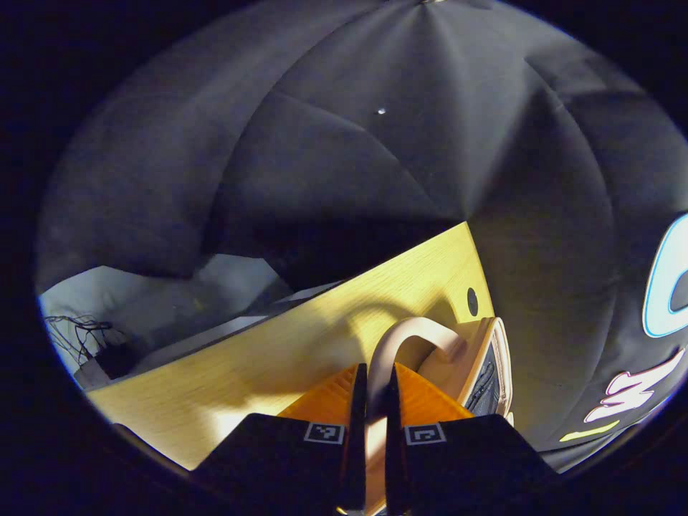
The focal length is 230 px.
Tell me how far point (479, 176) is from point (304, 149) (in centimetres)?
31.2

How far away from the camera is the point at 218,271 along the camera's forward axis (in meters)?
0.655

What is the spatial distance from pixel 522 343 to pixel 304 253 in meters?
0.631

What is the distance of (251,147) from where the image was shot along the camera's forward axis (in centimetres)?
31.4

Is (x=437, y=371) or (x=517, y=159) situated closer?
(x=437, y=371)

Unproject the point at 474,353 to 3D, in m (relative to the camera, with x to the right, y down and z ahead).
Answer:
(0.106, 0.092, 0.155)

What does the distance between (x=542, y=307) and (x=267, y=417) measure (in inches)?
19.66

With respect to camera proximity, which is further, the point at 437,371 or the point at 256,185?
the point at 256,185

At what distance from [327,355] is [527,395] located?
674 mm

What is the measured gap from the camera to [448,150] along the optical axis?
12.71 inches

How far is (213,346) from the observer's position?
102mm

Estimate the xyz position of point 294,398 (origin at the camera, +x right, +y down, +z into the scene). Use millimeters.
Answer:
(-36, 100, 120)

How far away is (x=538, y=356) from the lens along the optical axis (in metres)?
0.344

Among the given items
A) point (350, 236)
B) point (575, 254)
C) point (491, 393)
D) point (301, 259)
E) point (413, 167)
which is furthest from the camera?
point (301, 259)

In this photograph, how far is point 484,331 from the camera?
17.7 cm

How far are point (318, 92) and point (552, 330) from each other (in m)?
0.643

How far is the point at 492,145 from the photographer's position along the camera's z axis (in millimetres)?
273

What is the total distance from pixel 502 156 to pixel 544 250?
0.675 feet

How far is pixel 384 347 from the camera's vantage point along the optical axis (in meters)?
0.132

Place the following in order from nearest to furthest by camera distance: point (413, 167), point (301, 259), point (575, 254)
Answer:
point (575, 254), point (413, 167), point (301, 259)

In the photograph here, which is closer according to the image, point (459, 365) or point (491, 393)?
point (459, 365)

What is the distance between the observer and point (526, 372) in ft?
1.244

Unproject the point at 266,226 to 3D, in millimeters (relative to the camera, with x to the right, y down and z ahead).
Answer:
(-186, -85, 524)
